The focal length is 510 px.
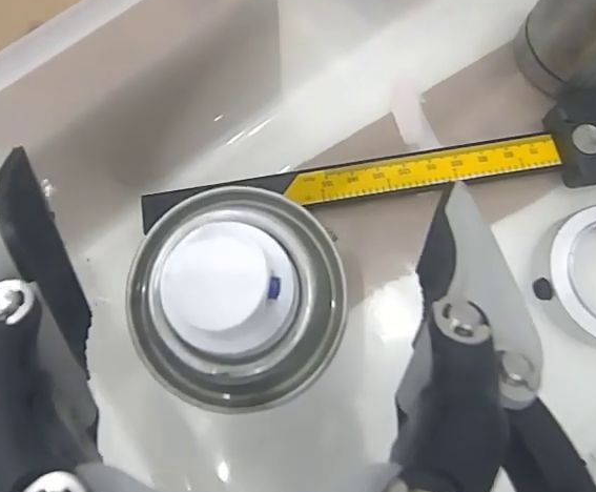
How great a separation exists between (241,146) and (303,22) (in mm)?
56

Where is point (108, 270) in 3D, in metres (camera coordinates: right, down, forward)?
(-0.074, 0.010, 0.194)

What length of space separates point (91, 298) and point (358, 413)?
0.350 feet

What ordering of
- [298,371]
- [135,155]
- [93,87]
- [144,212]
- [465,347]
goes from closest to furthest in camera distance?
[465,347], [93,87], [298,371], [135,155], [144,212]

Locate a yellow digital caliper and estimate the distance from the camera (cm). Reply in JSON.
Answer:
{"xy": [466, 162], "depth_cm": 19.6}

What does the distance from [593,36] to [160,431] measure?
0.204 m

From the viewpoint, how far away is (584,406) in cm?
18.8

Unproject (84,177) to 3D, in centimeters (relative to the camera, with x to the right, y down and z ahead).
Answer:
(-7.1, -2.2, 15.9)

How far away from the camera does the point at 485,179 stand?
198 mm

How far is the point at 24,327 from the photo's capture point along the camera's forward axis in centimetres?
8.4

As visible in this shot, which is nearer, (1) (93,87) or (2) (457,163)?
(1) (93,87)

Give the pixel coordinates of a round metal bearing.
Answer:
(239, 301)

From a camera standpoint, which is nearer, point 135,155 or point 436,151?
point 135,155

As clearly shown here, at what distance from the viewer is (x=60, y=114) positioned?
12.6 centimetres

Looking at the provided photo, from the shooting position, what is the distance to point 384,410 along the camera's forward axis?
18.6 centimetres

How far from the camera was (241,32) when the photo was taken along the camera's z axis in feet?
0.499

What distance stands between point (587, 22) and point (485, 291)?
12.5cm

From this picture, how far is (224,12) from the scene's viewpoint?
0.138m

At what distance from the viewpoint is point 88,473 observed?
0.222 ft
